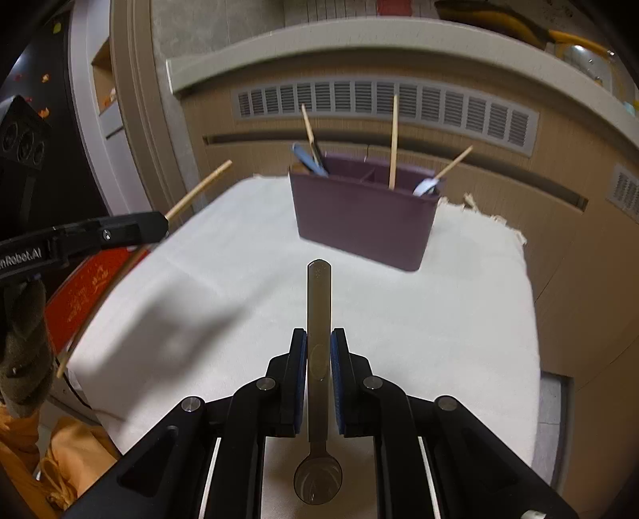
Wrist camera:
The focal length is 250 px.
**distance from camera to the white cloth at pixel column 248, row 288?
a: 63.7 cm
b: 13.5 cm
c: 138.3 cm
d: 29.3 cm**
d

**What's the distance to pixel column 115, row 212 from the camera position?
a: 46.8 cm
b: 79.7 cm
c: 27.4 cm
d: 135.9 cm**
d

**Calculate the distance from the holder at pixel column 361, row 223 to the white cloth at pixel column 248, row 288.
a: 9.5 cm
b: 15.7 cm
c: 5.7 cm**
b

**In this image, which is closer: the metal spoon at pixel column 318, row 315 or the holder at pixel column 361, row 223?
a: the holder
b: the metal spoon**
b

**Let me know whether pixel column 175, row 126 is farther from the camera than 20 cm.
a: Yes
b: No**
a

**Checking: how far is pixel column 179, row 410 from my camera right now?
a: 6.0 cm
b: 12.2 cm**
a

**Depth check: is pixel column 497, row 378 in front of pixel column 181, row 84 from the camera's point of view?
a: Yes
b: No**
a

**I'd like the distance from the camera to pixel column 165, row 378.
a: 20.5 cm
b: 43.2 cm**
a

